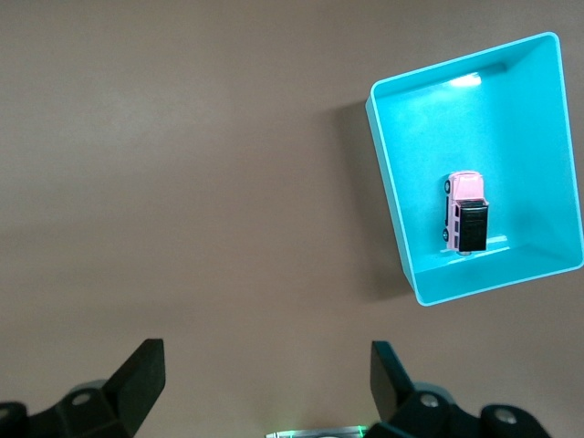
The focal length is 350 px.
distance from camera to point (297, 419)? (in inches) About 26.1 in.
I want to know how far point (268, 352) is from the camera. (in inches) Approximately 25.1 in.
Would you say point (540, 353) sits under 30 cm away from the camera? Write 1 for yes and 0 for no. 0
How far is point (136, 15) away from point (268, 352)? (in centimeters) Best guess: 59.7 cm.
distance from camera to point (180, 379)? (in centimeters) Approximately 65.2 cm.
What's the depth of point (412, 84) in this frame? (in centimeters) Roughly 52.7 cm from the viewpoint.
